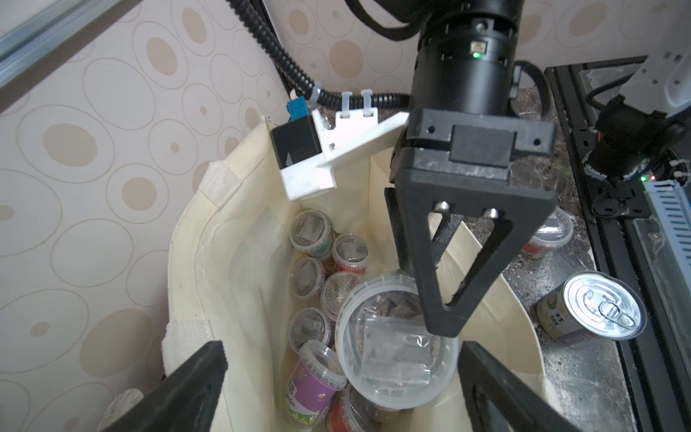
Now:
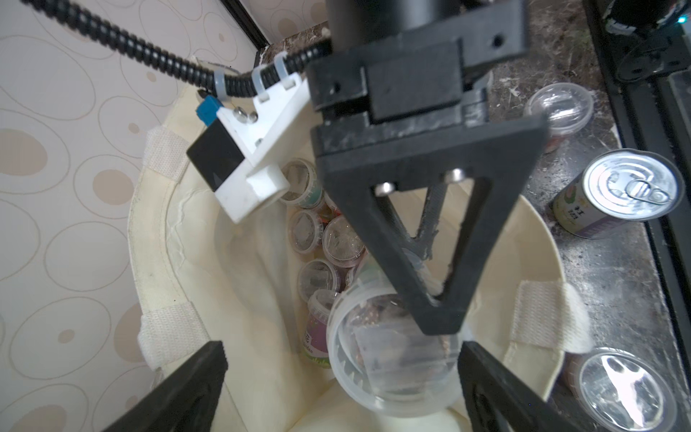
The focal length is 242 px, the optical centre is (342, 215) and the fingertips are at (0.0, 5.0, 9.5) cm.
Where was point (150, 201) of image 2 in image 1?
[194, 219]
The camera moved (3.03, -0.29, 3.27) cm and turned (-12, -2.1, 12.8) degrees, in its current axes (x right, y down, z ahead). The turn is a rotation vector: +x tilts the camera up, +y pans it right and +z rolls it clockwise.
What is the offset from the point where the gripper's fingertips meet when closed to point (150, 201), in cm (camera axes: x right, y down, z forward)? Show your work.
In image 1: (194, 219)
Lens distortion: small
With the camera's turn undone = (194, 219) rotated by (12, 2.1, -12.8) degrees = (204, 200)
Shift in x = 204 - 150 = 54 px
Pixels from centre = 204 - 342 = -138 px
Depth = (focal length × move right - pixels from centre × move ahead) / shift = (242 × 3.03 - (-138) × 3.27) / 54 = (733.26 - (-451.26)) / 54 = 1184.52 / 54 = 21.9 cm
Right of the camera = (x - centre x) × depth / focal length = (150 - 342) × 21.9 / 242 = -17.4 cm
Down from the camera = (y - centre y) × depth / focal length = (201 - 215) × 21.9 / 242 = -1.3 cm
From the fingertips = (right, down, depth) - fingertips = (-17.4, -1.3, 21.9) - (0.0, 5.0, 9.5) = (-17.4, -6.3, 12.4) cm
If I closed now, would that point be between the fingertips? no
